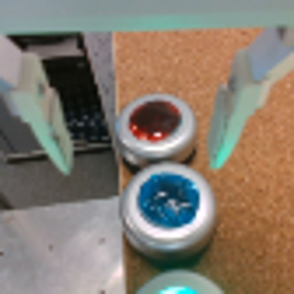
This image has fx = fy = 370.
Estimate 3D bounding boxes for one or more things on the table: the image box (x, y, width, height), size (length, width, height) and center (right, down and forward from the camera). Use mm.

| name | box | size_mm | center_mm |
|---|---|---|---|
| silver jar with blue top | [122, 161, 95, 98] | [67, 63, 44] | [17, 48, 266] |
| silver jar with red top | [116, 94, 80, 74] | [63, 59, 42] | [9, -8, 310] |

